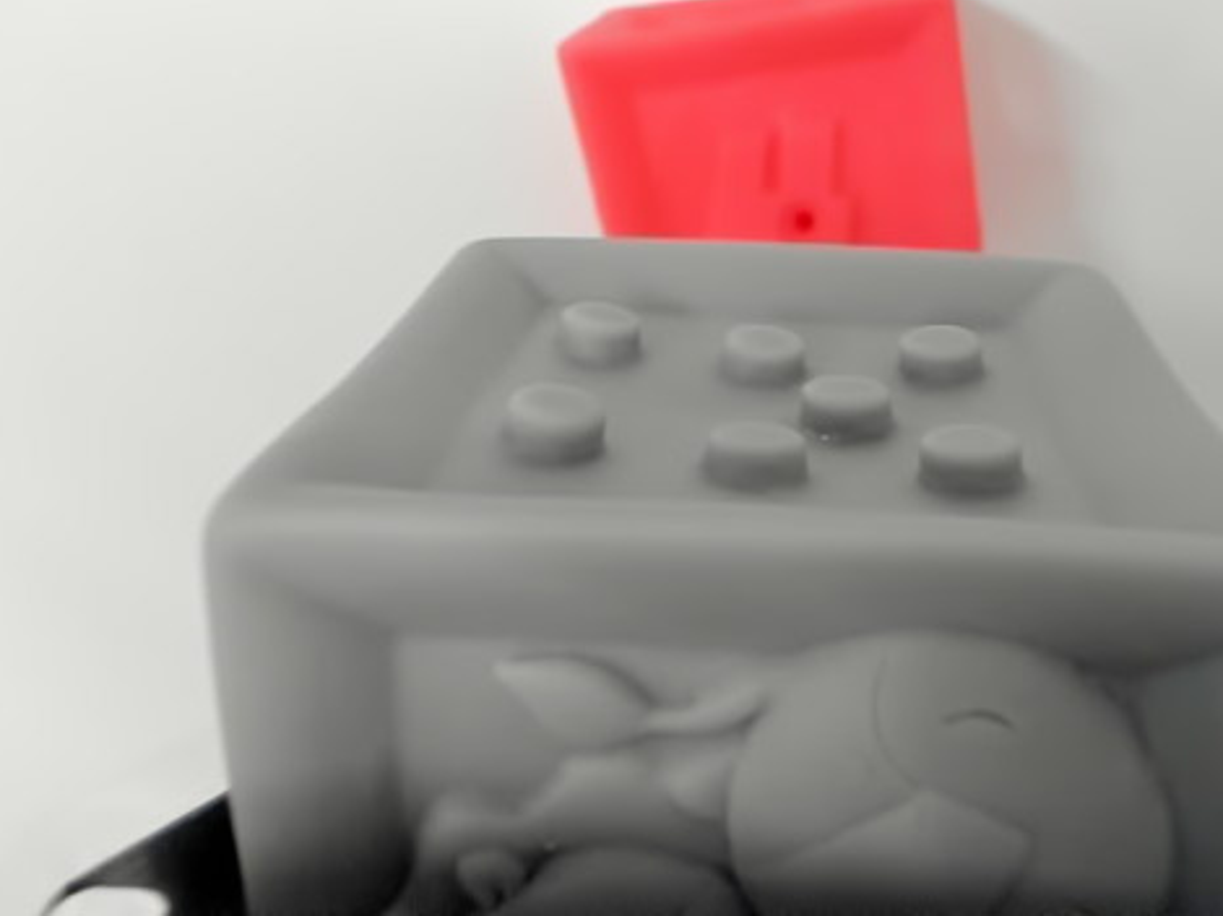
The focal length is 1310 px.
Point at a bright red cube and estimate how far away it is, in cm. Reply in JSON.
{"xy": [779, 115], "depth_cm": 18.5}
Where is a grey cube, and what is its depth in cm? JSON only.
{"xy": [774, 579], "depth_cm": 6.8}
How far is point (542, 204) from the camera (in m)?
0.238
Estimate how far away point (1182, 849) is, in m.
0.076
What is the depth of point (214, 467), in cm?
25.2
